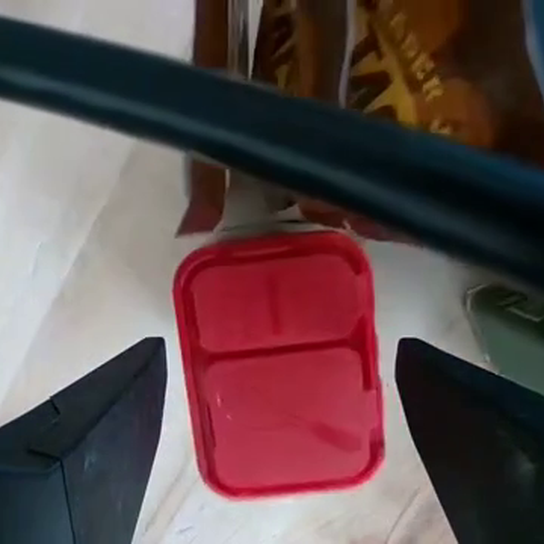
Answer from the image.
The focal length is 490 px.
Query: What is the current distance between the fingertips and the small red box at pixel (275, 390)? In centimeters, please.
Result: 1.3
